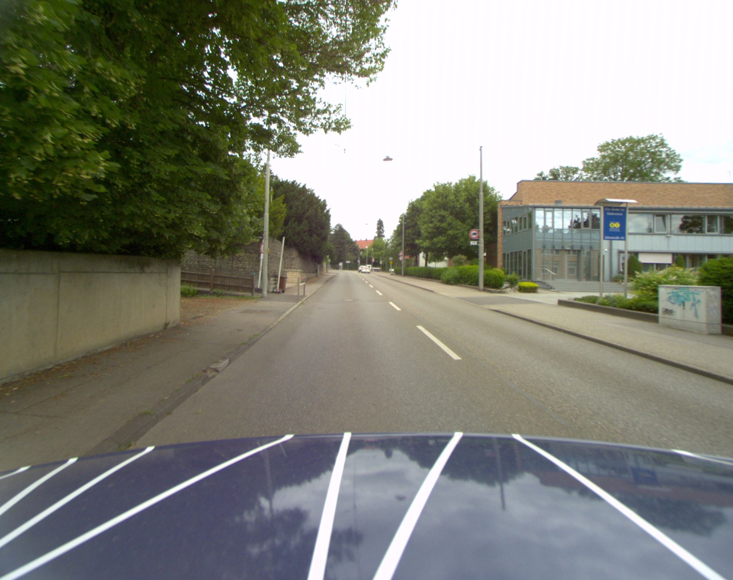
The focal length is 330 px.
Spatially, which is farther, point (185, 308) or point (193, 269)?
point (193, 269)

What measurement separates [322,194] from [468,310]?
24.7m

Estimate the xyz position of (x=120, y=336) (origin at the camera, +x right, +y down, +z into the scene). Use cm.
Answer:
(-431, 81, 555)

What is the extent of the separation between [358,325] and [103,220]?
6439 millimetres

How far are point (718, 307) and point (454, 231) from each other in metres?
25.9

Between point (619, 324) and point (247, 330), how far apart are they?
9972mm

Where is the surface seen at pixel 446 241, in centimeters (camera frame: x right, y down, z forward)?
(801, -491, 3352)

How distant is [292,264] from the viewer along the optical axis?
26.8 metres

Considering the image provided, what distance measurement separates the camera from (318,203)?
31.6m

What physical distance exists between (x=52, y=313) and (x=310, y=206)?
82.9ft

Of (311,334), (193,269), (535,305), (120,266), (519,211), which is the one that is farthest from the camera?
(519,211)

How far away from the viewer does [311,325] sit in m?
9.55

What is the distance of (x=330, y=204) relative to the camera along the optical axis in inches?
1304

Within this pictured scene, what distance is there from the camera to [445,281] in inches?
1104

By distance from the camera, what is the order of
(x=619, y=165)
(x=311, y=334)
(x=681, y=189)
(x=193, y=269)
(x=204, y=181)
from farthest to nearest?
(x=619, y=165) → (x=681, y=189) → (x=193, y=269) → (x=311, y=334) → (x=204, y=181)

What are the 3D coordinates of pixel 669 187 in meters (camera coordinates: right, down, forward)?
(27.41, -9.44, 31.02)

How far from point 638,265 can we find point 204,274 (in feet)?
93.0

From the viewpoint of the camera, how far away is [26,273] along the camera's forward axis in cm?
379

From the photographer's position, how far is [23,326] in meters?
3.79

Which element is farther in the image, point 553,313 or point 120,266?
point 553,313

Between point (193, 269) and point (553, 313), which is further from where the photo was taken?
point (193, 269)

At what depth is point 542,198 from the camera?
30.4 m

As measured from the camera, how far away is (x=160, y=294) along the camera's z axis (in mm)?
6632
